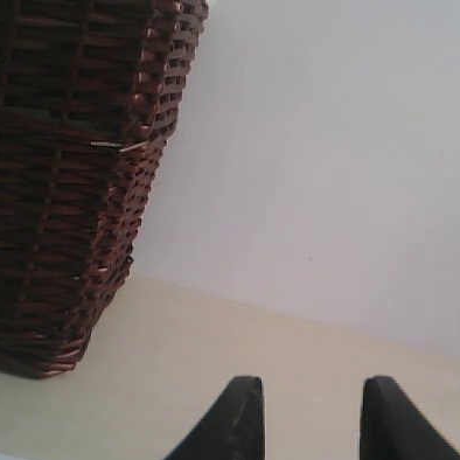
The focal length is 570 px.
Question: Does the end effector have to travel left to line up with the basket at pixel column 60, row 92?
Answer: Yes

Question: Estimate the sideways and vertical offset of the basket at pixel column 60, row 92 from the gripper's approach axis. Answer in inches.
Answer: Left 6.4 in / up 1.6 in

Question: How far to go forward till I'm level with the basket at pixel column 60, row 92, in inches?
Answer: 11.8 in

